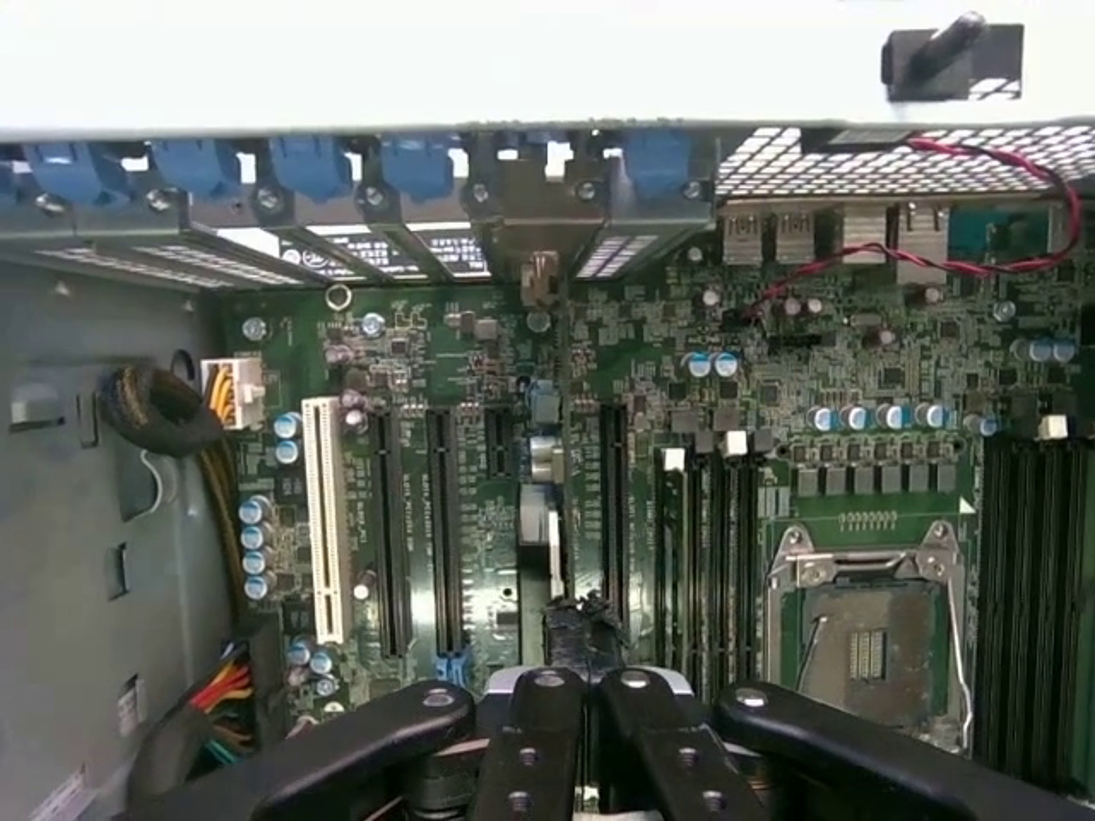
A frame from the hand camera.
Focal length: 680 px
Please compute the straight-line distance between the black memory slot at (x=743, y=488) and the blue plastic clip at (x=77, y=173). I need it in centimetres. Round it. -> 21 cm
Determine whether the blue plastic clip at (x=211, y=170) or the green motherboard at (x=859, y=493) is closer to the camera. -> the blue plastic clip
